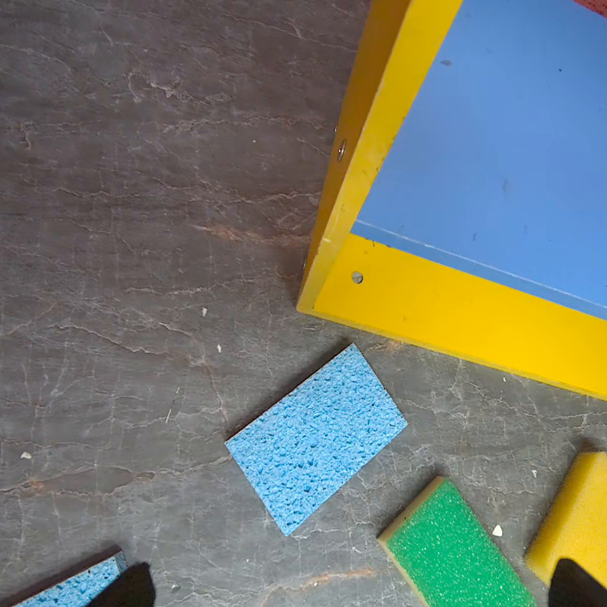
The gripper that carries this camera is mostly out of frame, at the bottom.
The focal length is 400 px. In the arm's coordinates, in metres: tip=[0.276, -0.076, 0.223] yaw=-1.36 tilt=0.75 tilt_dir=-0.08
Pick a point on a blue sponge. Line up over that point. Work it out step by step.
Blue sponge: pixel (321, 433)
Where the gripper would land: (276, 503)
Offset right in the picture ≈ 0.031 m
Offset up in the picture ≈ 0.044 m
Picture right, in the arm's axes = (cos(yaw), sin(yaw)) = (cos(-1.36), sin(-1.36)) = (0.209, -0.978)
Picture up, in the arm's axes = (-sin(yaw), cos(yaw)) = (0.978, 0.209)
Move = offset right × picture right + offset up × picture up = 0.031 × (0.209, -0.978) + 0.044 × (0.978, 0.209) = (0.050, -0.021) m
New position = tip + move = (0.276, -0.076) + (0.050, -0.021) = (0.326, -0.097) m
Length of the move = √(0.050² + (-0.021)²) = 0.054 m
Already lined up (within 0.02 m)? 0.054 ≥ 0.02, so no
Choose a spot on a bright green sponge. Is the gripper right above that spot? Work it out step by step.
Bright green sponge: pixel (440, 547)
Where the gripper would land: (276, 503)
Offset right in the picture ≈ 0.122 m
Offset up in the picture ≈ -0.032 m
Picture right, in the arm's axes = (cos(yaw), sin(yaw)) = (cos(-1.36), sin(-1.36)) = (0.209, -0.978)
Picture up, in the arm's axes = (-sin(yaw), cos(yaw)) = (0.978, 0.209)
Move = offset right × picture right + offset up × picture up = 0.122 × (0.209, -0.978) + (-0.032) × (0.978, 0.209) = (-0.006, -0.126) m
New position = tip + move = (0.276, -0.076) + (-0.006, -0.126) = (0.270, -0.202) m
Length of the move = √((-0.006)² + (-0.126)²) = 0.126 m
Lined up (within 0.02 m)? 0.126 ≥ 0.02, so no
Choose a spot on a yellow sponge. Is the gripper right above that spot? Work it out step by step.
Yellow sponge: pixel (595, 525)
Where the gripper would land: (276, 503)
Offset right in the picture ≈ 0.258 m
Offset up in the picture ≈ -0.022 m
Picture right, in the arm's axes = (cos(yaw), sin(yaw)) = (cos(-1.36), sin(-1.36)) = (0.209, -0.978)
Picture up, in the arm's axes = (-sin(yaw), cos(yaw)) = (0.978, 0.209)
Move = offset right × picture right + offset up × picture up = 0.258 × (0.209, -0.978) + (-0.022) × (0.978, 0.209) = (0.032, -0.257) m
New position = tip + move = (0.276, -0.076) + (0.032, -0.257) = (0.308, -0.333) m
Length of the move = √(0.032² + (-0.257)²) = 0.259 m
Lined up (within 0.02 m)? 0.259 ≥ 0.02, so no
